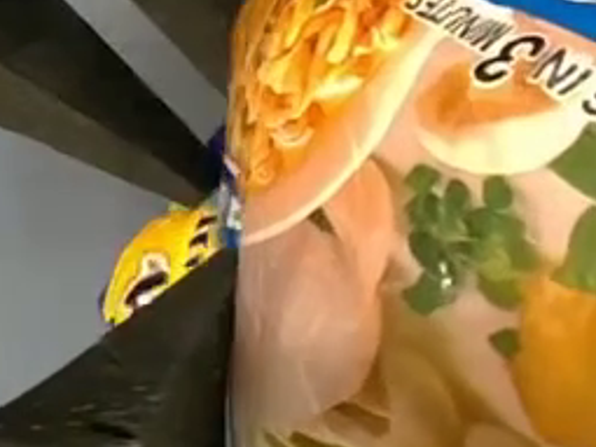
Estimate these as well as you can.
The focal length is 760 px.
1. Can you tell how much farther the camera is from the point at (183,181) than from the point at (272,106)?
Something like 59 mm.
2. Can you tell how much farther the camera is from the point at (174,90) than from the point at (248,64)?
Something like 93 mm.
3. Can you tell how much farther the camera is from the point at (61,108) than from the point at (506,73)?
Something like 73 mm.
